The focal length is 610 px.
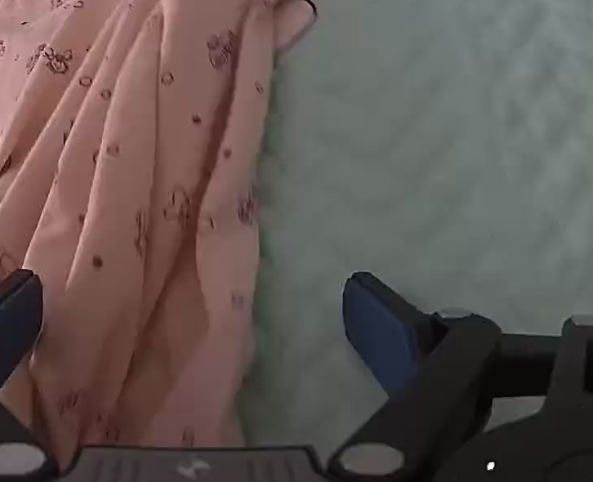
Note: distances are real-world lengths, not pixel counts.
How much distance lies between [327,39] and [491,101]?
73mm

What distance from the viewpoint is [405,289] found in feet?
0.552

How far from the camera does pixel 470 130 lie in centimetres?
18.7

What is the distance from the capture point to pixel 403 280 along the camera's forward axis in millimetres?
169

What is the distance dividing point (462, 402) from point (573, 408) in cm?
1.5

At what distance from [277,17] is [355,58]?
0.043 m

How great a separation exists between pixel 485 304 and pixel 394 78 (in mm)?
90

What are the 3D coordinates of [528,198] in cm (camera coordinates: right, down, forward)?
(6.7, -1.0, 16.8)

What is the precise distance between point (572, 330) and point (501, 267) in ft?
0.234

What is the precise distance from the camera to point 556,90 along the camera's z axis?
0.595ft

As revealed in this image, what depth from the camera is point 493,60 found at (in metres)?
0.196

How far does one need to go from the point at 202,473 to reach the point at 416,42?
18.8 centimetres

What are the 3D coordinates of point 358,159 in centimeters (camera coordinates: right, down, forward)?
(2.0, -2.6, 19.6)

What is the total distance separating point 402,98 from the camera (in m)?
0.202

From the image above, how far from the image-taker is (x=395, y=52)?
0.702 ft

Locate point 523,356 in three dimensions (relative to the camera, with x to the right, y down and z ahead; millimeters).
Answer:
(36, 19, 92)

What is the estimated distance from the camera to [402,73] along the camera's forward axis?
20.8 cm

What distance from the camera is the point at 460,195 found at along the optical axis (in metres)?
0.177
